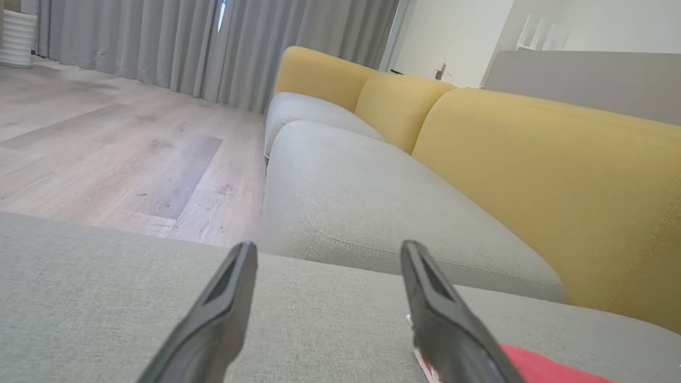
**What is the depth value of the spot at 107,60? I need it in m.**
The range from the camera to the spot at 107,60 is 3.20 meters.

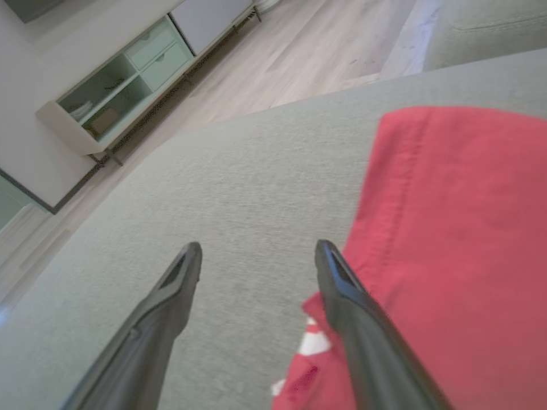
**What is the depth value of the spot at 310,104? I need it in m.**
The range from the camera to the spot at 310,104 is 0.32 meters.

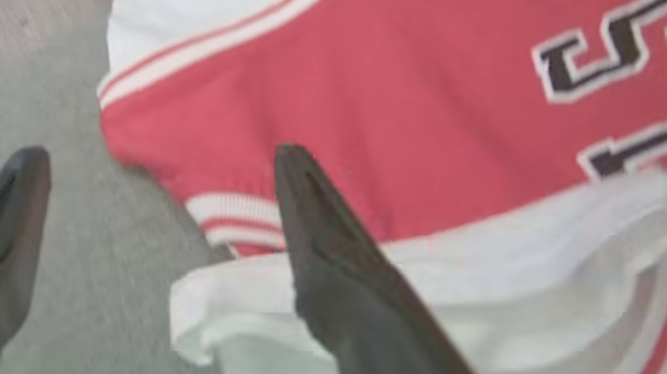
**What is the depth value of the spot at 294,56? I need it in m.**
The range from the camera to the spot at 294,56 is 0.22 meters.

